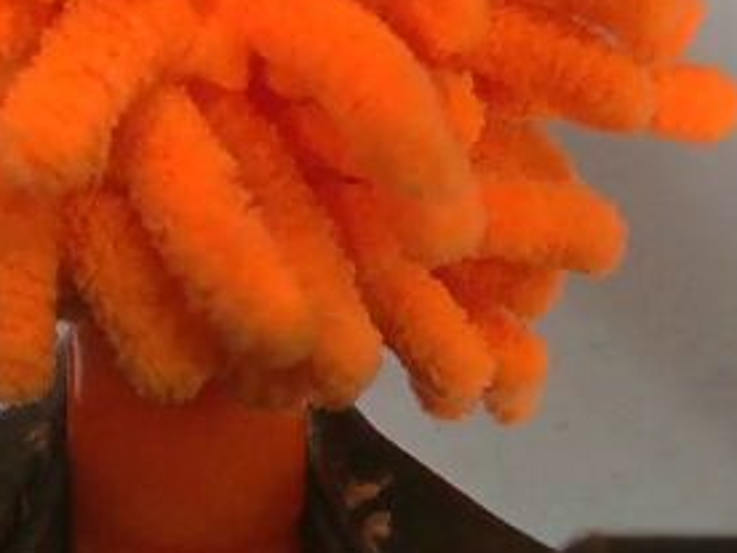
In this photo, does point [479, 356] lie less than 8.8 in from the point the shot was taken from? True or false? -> true
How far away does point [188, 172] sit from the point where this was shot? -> Around 78 mm.
